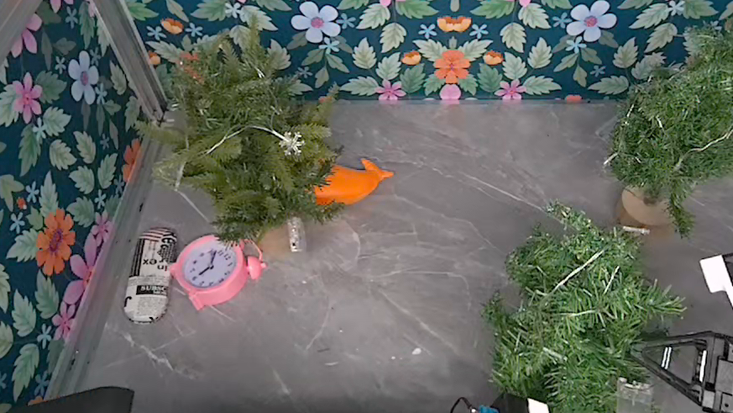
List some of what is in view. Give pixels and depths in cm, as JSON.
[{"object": "orange plush toy", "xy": [345, 184], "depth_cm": 106.0}]
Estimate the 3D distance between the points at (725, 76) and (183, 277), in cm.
82.4
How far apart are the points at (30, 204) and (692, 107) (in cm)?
94.1
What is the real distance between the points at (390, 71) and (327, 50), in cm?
13.1
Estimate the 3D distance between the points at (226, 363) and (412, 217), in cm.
37.3
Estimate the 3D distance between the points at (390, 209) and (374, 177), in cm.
6.6
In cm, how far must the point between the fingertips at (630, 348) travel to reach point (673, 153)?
32.3
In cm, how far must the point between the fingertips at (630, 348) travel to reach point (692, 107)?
36.0
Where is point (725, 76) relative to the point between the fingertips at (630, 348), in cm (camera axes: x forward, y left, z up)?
16.1, -17.2, 28.9
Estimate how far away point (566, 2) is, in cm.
110.0
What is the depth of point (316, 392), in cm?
89.0
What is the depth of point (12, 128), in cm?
85.7
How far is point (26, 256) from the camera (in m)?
0.891
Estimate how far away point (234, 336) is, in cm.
93.5
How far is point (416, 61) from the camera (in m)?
1.195
